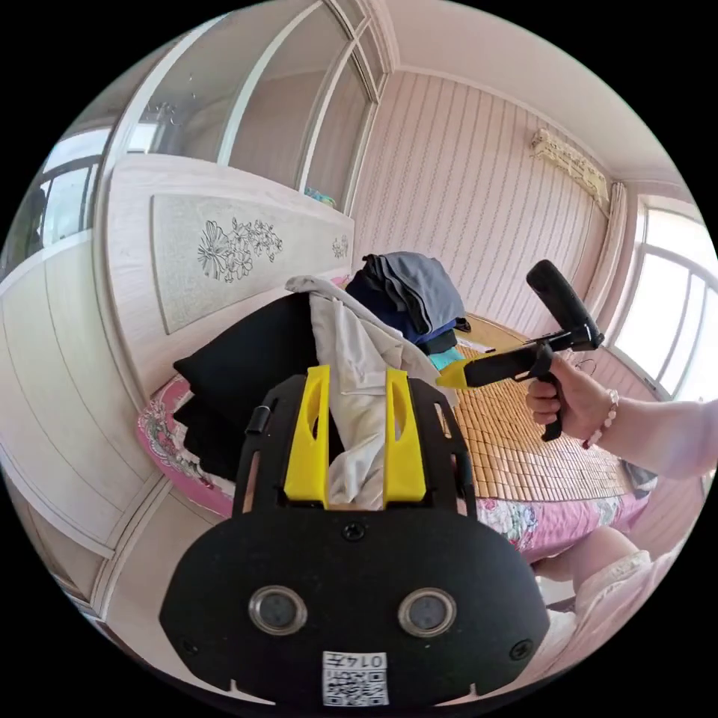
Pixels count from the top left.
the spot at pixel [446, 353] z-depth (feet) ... 2.2
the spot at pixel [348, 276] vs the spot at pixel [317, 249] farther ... spot at pixel [348, 276]
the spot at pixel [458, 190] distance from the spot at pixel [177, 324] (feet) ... 8.4
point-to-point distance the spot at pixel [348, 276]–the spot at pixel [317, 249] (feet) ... 2.7
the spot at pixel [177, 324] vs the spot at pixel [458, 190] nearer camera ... spot at pixel [177, 324]
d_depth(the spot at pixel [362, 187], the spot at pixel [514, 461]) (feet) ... 4.1
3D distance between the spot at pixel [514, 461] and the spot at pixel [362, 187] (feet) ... 8.4
